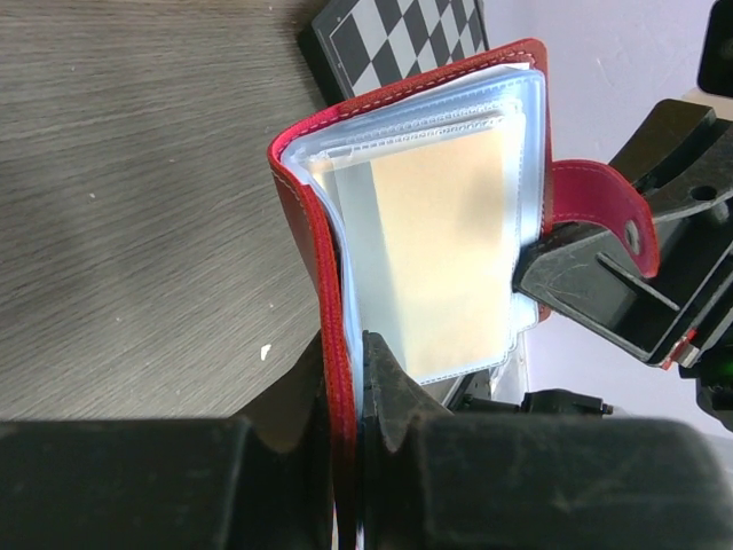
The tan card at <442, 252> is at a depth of 5.8in.
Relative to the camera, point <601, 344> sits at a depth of 30.4in.
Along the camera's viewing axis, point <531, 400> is 20.5in out.
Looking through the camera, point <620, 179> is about 5.9in away.
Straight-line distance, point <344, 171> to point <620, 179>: 3.4in.
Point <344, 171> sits 4.9in from the camera.
